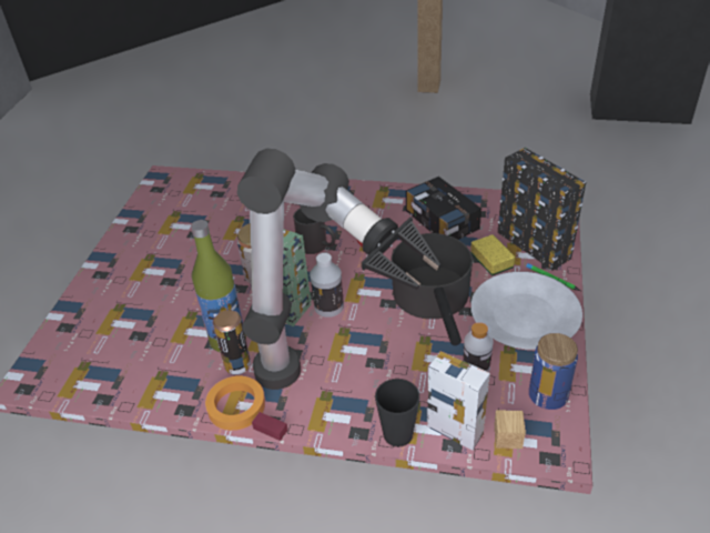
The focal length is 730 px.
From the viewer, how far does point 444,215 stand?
1.672 m

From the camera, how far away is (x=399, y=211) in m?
1.798

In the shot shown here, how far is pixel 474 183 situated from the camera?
2.918 metres

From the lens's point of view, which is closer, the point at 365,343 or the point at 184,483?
the point at 365,343

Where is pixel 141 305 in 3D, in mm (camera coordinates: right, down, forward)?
(-468, 86, 1597)

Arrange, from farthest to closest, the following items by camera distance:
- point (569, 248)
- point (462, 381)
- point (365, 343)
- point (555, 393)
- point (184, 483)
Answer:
point (184, 483)
point (569, 248)
point (365, 343)
point (555, 393)
point (462, 381)

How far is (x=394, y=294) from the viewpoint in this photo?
5.100 feet

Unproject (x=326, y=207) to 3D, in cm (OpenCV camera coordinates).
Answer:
(-4.8, -10.0, 123.1)

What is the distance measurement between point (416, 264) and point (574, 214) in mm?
353

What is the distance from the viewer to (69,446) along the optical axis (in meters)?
2.078

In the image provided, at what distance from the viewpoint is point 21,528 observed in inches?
74.67

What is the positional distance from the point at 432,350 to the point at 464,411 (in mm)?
246

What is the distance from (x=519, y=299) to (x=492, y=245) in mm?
150

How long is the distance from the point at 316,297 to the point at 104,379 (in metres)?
0.451

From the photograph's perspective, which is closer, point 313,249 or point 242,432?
point 242,432

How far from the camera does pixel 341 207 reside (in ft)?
3.989

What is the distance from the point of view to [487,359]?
4.490ft

